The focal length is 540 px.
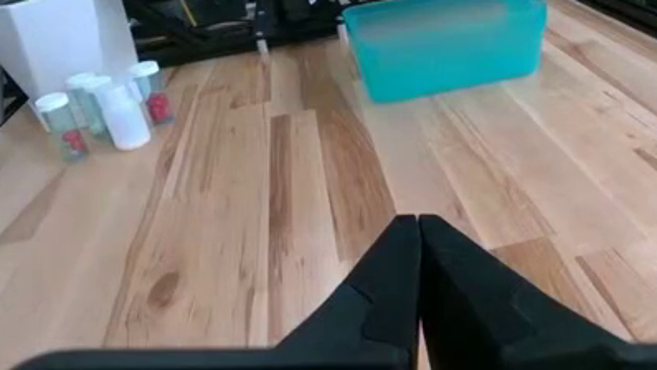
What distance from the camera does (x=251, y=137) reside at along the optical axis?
1.592 ft

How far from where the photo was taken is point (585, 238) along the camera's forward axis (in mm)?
299

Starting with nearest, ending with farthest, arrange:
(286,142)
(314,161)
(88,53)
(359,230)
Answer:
(359,230) → (314,161) → (286,142) → (88,53)

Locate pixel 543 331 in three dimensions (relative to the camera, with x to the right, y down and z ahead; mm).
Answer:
(24, 16, 60)

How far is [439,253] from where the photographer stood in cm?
8.5

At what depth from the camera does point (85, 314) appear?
33.0cm

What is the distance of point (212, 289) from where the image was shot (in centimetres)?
32.6

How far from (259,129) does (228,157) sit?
0.050 meters

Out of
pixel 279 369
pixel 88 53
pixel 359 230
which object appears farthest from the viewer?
pixel 88 53

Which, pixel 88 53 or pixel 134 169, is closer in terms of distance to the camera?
pixel 134 169

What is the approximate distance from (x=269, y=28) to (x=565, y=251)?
19.81 inches

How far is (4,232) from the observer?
42.6 cm

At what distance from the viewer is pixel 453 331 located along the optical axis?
0.075 metres

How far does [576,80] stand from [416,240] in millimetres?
440

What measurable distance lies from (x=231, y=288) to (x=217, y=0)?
32.53 inches

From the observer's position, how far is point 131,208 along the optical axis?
42.0cm

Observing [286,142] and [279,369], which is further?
[286,142]

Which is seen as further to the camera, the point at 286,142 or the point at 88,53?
the point at 88,53

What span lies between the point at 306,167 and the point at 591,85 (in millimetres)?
263

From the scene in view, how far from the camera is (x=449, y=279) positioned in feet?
0.250

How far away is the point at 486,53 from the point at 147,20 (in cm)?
43.0

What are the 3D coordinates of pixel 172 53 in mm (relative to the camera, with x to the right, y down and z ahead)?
(-200, -170, 693)

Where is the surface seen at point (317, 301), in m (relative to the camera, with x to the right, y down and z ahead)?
(-0.005, 0.064, 0.302)
